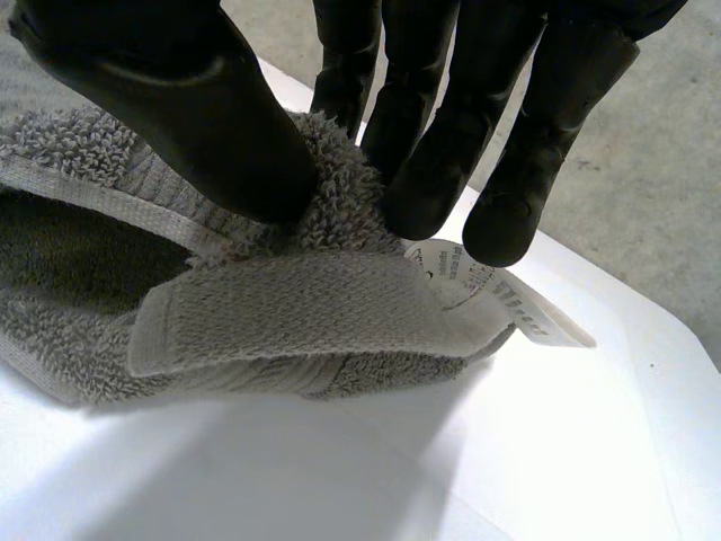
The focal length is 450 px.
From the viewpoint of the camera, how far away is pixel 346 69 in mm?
144

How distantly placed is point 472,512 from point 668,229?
575 mm

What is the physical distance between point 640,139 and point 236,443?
62.6 cm

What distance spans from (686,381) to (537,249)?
0.680 ft

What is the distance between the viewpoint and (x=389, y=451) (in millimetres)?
171

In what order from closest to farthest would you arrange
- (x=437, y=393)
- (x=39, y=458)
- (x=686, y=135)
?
(x=39, y=458) → (x=437, y=393) → (x=686, y=135)

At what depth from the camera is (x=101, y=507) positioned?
11.4 centimetres

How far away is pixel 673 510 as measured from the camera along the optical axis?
0.233m

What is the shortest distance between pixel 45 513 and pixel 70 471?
1.1 centimetres

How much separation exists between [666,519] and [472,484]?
0.126m

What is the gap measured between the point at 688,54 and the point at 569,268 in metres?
0.288

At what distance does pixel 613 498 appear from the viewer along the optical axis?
21.5 cm

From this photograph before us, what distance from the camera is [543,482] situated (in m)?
0.199

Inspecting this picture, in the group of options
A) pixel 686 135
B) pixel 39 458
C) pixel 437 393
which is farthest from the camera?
pixel 686 135

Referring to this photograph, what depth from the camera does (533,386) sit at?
0.259 meters

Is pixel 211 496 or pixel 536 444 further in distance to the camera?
pixel 536 444

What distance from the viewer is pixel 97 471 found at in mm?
120

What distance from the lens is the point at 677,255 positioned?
1.928 feet

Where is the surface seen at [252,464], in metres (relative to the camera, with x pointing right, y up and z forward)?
(-0.033, -0.063, 0.141)

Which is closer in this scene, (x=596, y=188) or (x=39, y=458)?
(x=39, y=458)

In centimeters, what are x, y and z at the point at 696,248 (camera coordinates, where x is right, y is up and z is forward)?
(44.6, 2.4, 57.6)

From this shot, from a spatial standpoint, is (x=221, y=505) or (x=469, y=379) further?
(x=469, y=379)

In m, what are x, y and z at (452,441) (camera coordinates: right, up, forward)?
(0.041, -0.075, 0.192)
